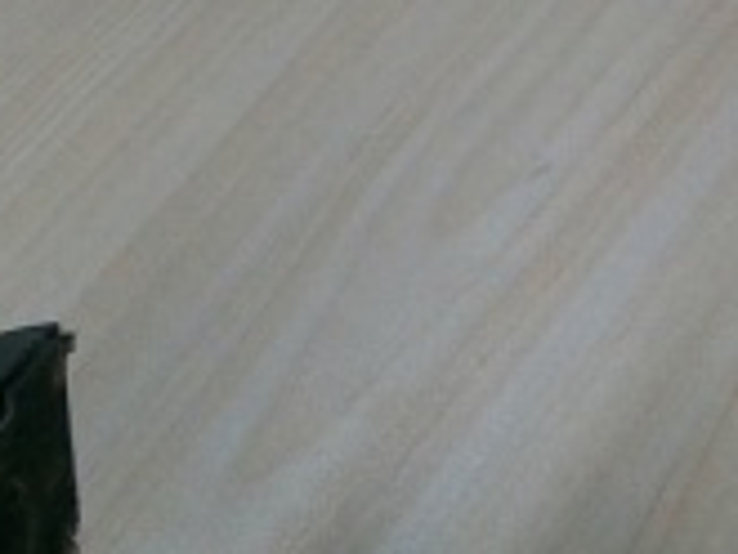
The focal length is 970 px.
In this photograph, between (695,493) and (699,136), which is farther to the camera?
(699,136)

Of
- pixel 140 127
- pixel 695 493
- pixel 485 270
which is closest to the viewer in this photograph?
pixel 695 493

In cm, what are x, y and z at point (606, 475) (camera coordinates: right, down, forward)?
(3.3, 2.8, 13.4)

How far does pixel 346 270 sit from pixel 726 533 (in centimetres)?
6.8

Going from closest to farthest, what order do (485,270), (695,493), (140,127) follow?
(695,493), (485,270), (140,127)

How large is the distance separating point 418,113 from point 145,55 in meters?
0.055

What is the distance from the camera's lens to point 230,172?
0.551 feet

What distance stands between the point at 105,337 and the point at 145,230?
20 millimetres

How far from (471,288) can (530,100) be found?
37mm

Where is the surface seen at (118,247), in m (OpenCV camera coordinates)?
(-0.042, -0.005, 0.164)

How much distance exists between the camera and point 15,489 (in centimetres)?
8.6

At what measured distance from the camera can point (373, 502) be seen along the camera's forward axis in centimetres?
13.7

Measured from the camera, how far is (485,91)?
0.168 meters

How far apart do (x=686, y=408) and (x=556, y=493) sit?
0.073 ft

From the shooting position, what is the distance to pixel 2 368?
0.294 ft

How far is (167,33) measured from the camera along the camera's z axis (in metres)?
0.186

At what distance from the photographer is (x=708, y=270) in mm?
147

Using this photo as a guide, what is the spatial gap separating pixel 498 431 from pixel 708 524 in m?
0.031

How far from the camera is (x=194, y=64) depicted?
7.14 inches

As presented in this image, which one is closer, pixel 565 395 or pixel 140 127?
pixel 565 395

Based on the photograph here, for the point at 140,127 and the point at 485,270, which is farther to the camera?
the point at 140,127

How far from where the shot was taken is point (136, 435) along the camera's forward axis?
147 mm

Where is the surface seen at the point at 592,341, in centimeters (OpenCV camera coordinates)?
(3.3, 1.0, 14.4)
